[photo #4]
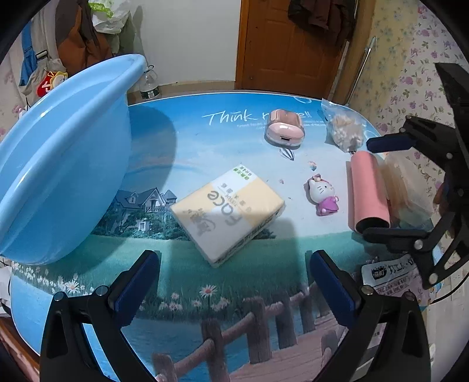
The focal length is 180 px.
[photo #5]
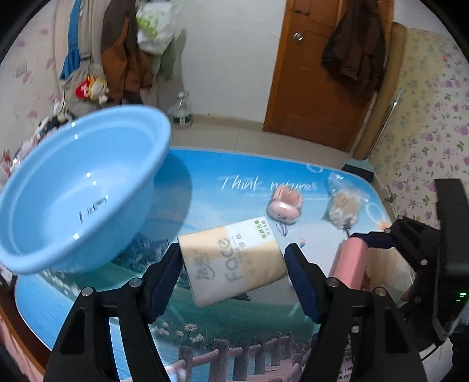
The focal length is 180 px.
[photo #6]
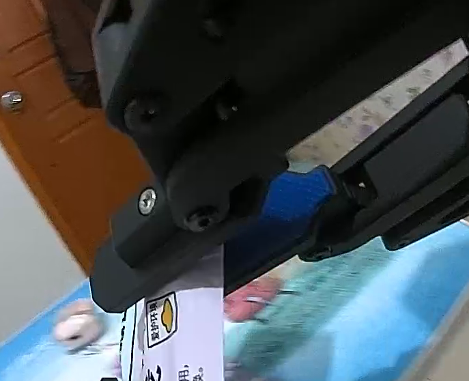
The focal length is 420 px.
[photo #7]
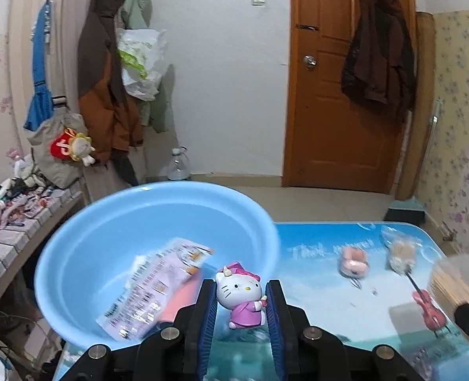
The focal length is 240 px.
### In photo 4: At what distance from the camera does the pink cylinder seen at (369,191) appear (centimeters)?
approximately 12.7 cm

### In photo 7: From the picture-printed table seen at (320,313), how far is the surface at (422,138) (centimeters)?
approximately 162.0 cm

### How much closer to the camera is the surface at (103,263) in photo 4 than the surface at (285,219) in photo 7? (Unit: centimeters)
129.6 cm

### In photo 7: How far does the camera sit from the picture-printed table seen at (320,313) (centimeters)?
approximately 24.7 cm

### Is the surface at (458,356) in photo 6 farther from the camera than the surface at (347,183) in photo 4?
yes

